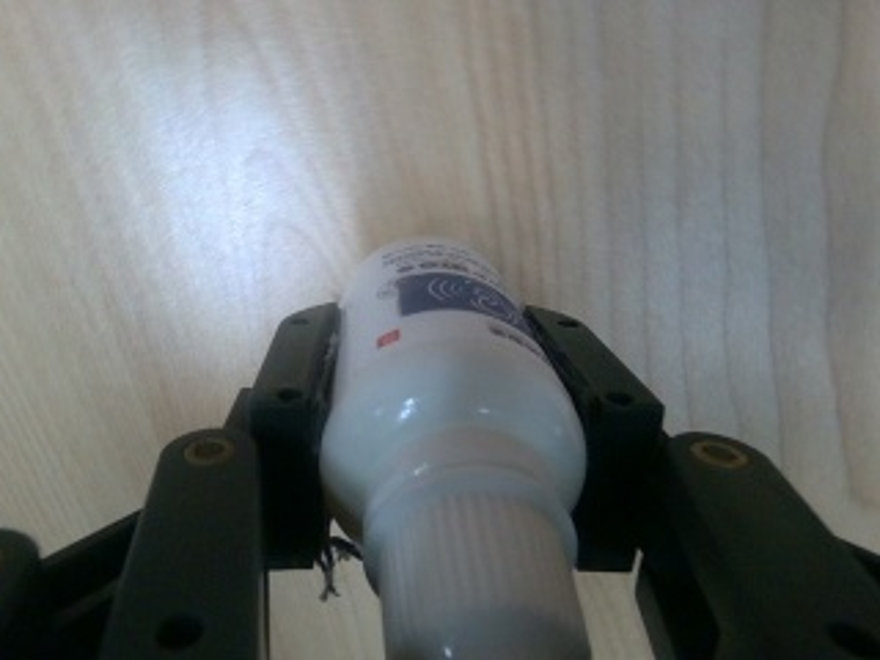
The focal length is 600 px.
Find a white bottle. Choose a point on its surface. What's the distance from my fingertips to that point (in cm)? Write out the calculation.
Where the fingertips would meet: pixel (414, 375), depth ≈ 11.2 cm
White bottle: pixel (452, 452), depth ≈ 6.6 cm
Forward = object depth − fingertip depth = 6.6 − 11.2 = -4.6 cm
Right of the fingertips ≈ 0.0 cm
Down from the fingertips ≈ 0.5 cm
Straight-line distance = √(forward² + right² + down²) = √((-4.6)² + 0.0² + 0.5²) = 4.6 cm
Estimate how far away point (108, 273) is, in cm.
13.6
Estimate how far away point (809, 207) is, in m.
0.12
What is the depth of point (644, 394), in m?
0.08
